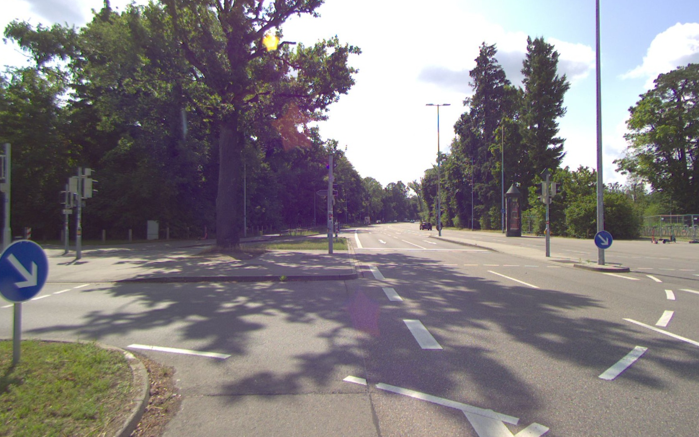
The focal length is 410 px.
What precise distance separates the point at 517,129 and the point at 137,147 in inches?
1758

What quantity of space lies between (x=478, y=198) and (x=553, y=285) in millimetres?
65908

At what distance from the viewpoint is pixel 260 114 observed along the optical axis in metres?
19.0

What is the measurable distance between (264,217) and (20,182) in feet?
76.0

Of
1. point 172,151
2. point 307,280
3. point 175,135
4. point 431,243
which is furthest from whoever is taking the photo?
point 172,151

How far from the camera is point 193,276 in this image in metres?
10.5

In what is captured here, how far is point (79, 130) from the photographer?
37161 millimetres

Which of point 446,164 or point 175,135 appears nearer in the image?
point 175,135

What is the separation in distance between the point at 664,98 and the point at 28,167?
228 feet

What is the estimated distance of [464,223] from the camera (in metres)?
80.0

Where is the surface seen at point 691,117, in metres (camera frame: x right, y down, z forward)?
(44.77, -12.78, 54.58)

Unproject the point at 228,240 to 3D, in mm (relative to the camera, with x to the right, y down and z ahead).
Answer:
(-5402, 944, 18419)

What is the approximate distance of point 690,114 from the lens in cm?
5215

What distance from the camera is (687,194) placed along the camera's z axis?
54292mm

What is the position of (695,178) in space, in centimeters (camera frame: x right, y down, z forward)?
(4568, -503, 5524)

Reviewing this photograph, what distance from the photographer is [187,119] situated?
2952 cm

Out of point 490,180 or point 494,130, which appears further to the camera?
point 490,180

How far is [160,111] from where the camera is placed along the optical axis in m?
29.5

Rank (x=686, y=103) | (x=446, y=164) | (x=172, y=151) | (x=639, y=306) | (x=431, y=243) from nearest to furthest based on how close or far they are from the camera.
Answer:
(x=639, y=306)
(x=431, y=243)
(x=172, y=151)
(x=686, y=103)
(x=446, y=164)

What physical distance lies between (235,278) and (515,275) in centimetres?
723

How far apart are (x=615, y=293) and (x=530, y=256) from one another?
8177 millimetres

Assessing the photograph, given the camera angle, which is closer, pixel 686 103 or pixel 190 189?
pixel 190 189

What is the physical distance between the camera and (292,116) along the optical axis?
19.4 meters
